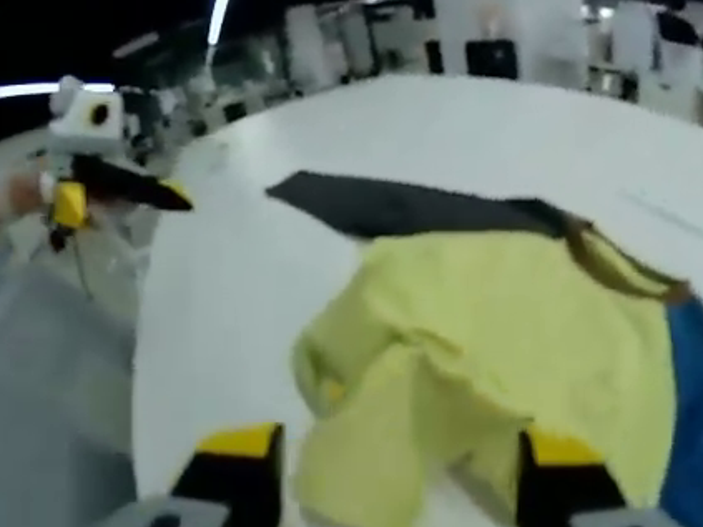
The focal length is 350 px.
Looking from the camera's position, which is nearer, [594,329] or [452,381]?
[452,381]

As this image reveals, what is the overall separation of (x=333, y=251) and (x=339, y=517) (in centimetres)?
27.1

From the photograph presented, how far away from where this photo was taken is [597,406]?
15.2 cm

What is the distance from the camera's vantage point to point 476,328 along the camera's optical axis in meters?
0.227

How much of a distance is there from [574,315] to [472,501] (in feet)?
0.490

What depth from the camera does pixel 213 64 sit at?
4.523 m

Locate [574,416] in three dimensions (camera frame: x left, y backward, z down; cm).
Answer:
(-12.3, -15.3, 8.7)

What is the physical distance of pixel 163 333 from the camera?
32.3cm

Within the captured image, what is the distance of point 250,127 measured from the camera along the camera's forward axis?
124.1 cm

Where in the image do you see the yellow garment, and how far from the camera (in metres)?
(512, 361), 0.197 metres

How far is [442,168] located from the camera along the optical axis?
0.479 m

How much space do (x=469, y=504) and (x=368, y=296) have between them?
0.125 meters

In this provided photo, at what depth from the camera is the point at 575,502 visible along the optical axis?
5.3 cm

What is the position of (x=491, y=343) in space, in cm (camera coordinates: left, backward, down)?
(-9.1, -21.3, 5.3)

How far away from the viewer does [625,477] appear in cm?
11.1

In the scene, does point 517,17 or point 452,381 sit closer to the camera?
point 452,381

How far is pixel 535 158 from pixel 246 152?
2.319ft

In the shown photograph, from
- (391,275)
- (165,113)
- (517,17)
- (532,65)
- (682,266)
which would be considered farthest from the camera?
(165,113)
